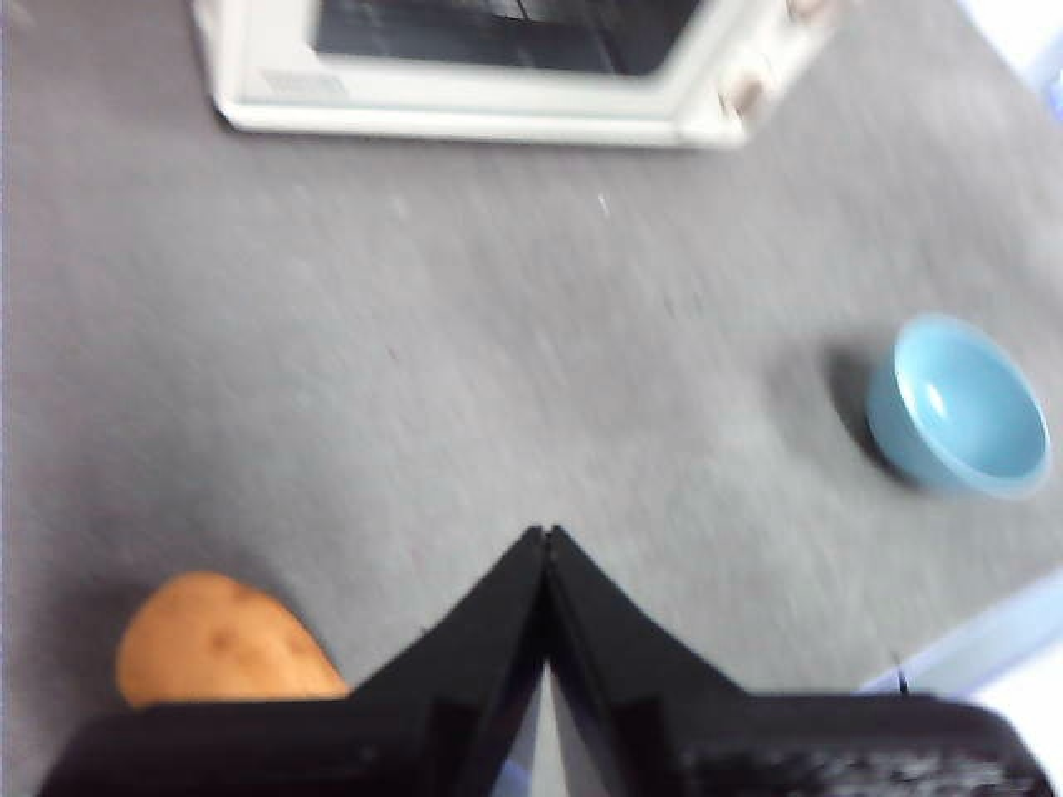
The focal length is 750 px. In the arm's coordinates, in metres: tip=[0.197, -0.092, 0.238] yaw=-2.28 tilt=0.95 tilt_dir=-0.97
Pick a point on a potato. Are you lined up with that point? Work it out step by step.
Potato: at (208, 638)
Spot straight below the gripper: (358, 753)
Error right in the image ≈ -0.062 m
Error up in the image ≈ 0.027 m
Image right, in the arm's axes = (cos(yaw), sin(yaw)) = (cos(-2.28), sin(-2.28)) = (-0.651, -0.759)
Image up, in the arm's axes = (-sin(yaw), cos(yaw)) = (0.759, -0.651)
Move = error right × image right + error up × image up = -0.062 × (-0.651, -0.759) + 0.027 × (0.759, -0.651) = (0.061, 0.029) m
New position = tip + move = (0.197, -0.092) + (0.061, 0.029) = (0.258, -0.063) m
Distance to move = √(0.061² + 0.029²) = 0.068 m
Lined up (within 0.02 m)? 0.068 ≥ 0.02, so no
